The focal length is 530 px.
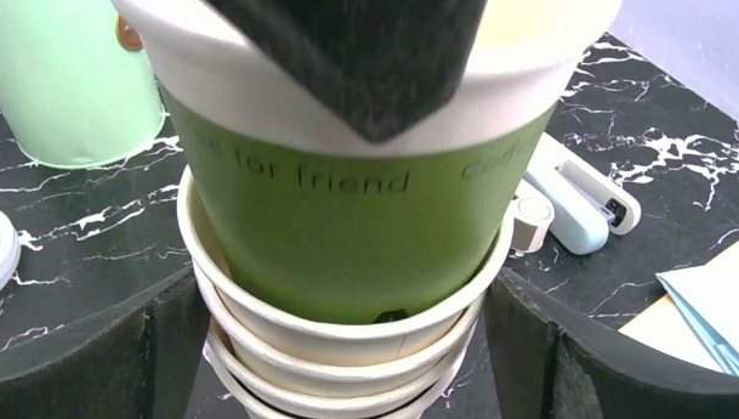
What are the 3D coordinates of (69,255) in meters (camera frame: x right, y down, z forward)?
(-0.183, 0.028, 0.319)

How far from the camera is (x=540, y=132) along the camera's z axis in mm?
85

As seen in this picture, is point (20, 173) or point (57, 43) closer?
point (57, 43)

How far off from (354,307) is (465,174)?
0.038 m

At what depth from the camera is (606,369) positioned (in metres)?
0.074

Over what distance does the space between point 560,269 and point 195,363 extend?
256mm

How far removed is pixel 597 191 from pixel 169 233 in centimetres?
28.1

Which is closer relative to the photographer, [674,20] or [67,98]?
[67,98]

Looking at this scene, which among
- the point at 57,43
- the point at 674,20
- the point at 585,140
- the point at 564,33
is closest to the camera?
the point at 564,33

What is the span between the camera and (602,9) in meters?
0.079

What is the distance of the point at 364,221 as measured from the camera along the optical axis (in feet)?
0.262

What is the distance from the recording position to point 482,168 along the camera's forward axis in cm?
7.7

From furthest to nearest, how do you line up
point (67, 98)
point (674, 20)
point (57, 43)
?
point (674, 20) > point (67, 98) > point (57, 43)

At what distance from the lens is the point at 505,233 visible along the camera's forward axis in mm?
121

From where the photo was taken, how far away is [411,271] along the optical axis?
9.3 cm

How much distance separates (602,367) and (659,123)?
44.3 cm

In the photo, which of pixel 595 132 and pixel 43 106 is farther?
pixel 595 132

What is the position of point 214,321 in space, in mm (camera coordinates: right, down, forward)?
(-43, 31, 144)

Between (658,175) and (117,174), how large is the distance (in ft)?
1.316

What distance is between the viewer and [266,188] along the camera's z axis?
77 mm

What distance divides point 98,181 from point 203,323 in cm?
27.0

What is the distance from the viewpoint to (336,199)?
0.248 feet

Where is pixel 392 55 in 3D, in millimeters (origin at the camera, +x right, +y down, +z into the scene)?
(2, -16, 53)
